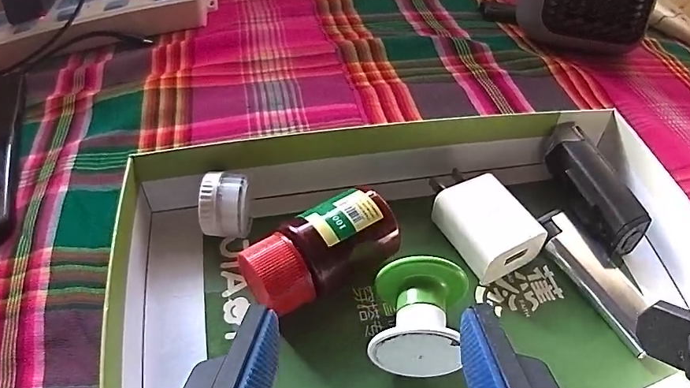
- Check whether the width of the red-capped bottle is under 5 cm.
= yes
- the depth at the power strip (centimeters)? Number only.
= 32.0
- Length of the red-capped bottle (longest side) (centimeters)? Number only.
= 5.9
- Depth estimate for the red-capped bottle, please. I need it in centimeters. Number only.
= 17.2
